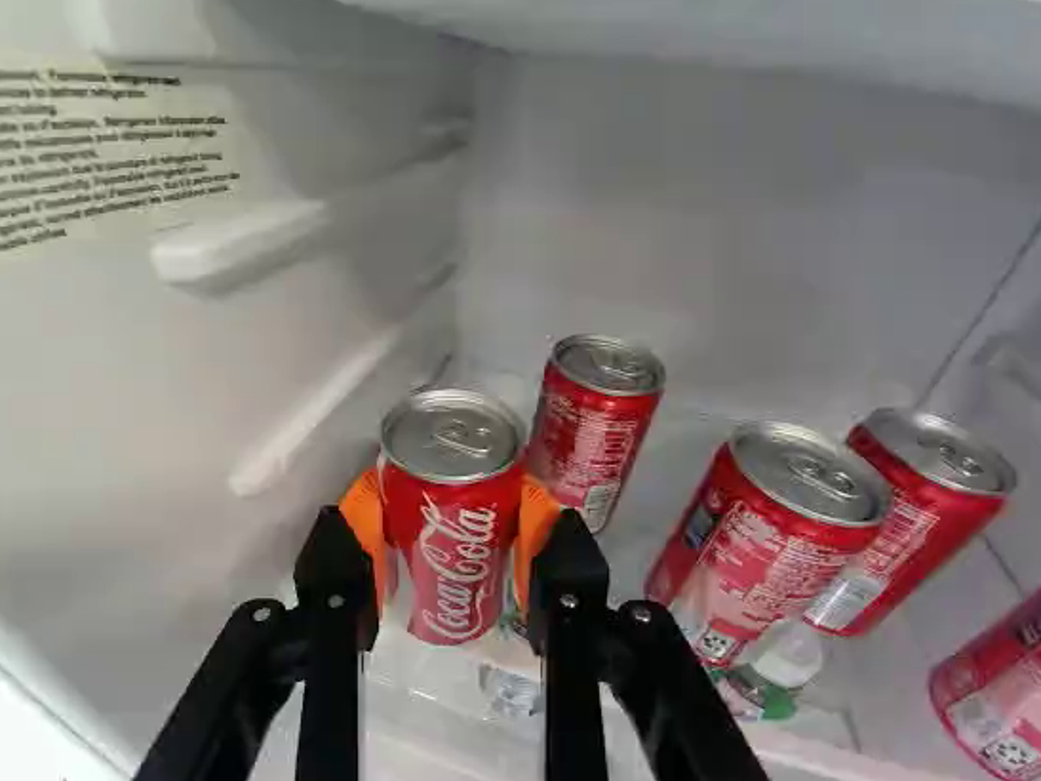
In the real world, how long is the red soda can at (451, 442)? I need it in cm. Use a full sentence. The longest visible dimension of the red soda can at (451, 442) is 11 cm.
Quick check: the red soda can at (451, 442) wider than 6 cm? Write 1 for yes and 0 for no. 0
